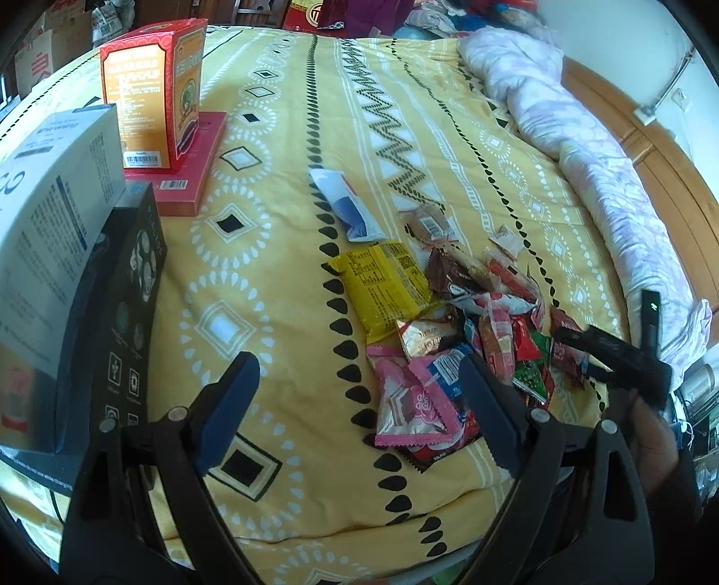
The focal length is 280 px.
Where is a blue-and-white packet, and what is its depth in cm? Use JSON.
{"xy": [348, 205], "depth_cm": 25.9}
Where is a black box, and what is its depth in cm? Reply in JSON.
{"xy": [130, 310], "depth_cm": 12.1}
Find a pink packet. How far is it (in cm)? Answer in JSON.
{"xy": [406, 405], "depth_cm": 17.3}
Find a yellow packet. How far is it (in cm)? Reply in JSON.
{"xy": [384, 288], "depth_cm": 22.4}
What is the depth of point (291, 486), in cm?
13.2
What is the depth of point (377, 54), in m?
0.74
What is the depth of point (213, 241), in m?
0.21
